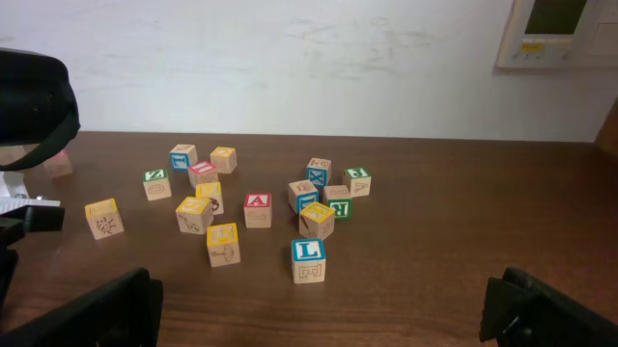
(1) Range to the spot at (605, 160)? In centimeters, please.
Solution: approx. 55.3 cm
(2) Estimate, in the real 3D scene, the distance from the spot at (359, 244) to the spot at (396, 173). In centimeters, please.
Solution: approx. 18.9 cm
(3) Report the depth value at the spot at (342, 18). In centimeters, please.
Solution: approx. 53.6 cm
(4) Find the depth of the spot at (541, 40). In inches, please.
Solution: approx. 21.4 in
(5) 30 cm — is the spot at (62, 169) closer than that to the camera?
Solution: no
